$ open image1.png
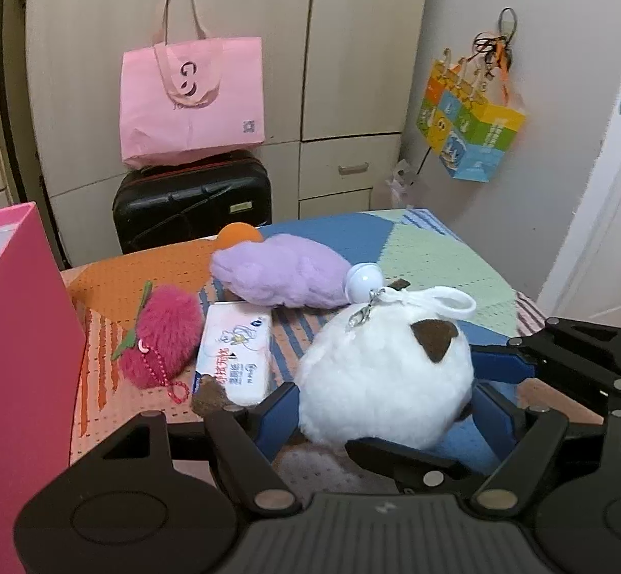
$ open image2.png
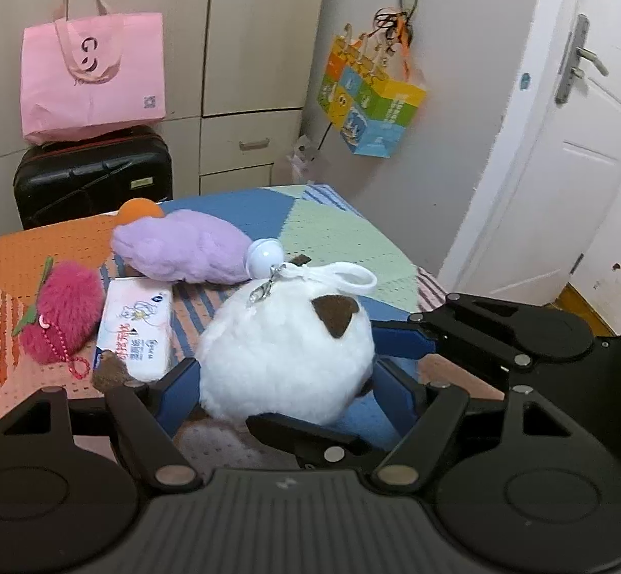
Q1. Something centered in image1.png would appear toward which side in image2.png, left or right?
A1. left

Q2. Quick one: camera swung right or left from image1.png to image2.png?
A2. right

